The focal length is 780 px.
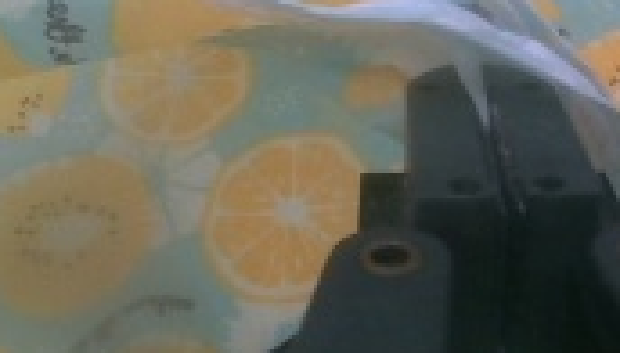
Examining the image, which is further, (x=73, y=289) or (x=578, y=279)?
(x=73, y=289)

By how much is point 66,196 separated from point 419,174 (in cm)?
12.6

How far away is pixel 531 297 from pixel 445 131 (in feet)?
0.07

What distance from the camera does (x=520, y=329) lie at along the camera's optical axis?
8.3 centimetres

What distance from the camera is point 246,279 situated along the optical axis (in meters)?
0.17

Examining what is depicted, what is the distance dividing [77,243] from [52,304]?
0.046 ft

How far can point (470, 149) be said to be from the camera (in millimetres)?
89

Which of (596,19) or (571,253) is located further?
(596,19)

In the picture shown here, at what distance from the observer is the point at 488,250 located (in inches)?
3.18

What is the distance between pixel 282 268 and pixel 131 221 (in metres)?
0.04

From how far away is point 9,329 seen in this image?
0.19 metres

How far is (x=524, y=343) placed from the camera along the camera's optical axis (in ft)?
0.27

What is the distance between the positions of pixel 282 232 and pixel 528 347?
95 mm

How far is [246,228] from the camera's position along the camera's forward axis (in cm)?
17.6

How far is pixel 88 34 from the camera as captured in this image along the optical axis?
0.15m

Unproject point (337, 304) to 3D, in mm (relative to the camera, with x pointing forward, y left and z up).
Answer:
(67, -2, -11)

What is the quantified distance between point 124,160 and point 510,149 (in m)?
0.12

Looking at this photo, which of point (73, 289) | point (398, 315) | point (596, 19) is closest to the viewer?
point (398, 315)

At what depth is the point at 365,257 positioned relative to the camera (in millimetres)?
73

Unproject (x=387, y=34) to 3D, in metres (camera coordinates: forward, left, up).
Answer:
(0.119, -0.012, 0.022)

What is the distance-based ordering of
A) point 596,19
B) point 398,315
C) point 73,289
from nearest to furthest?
point 398,315 → point 73,289 → point 596,19

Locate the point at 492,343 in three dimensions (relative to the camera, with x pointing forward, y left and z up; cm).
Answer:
(8.3, -1.9, -1.8)
